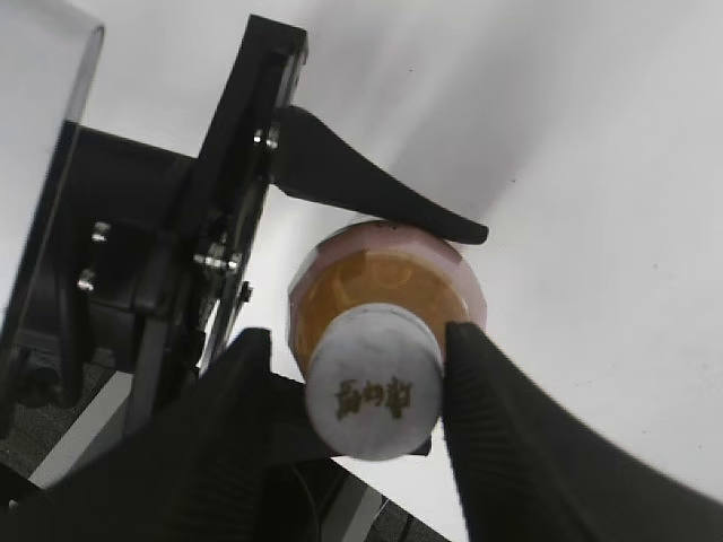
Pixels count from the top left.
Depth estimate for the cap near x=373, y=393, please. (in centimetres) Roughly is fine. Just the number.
12
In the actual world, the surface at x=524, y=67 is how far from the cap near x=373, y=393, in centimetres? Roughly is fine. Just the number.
26
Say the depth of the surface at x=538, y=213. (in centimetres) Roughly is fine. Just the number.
32
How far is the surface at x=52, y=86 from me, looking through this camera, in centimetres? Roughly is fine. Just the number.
9
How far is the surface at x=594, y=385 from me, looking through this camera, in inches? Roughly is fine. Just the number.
13
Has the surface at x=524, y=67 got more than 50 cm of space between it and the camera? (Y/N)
N.
